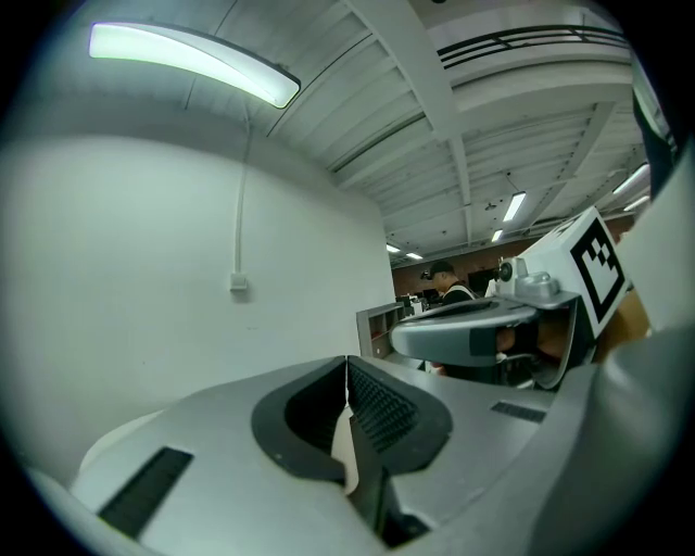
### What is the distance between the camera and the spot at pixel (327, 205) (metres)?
1.510 metres.

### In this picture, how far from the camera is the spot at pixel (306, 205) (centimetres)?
131.3 centimetres.

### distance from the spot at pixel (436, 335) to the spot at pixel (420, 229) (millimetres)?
4193 millimetres.

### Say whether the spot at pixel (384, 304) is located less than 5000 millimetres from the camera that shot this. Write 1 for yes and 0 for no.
1

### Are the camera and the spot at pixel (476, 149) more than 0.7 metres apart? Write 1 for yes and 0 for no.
1

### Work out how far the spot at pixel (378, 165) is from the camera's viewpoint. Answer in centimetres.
140.3 centimetres.

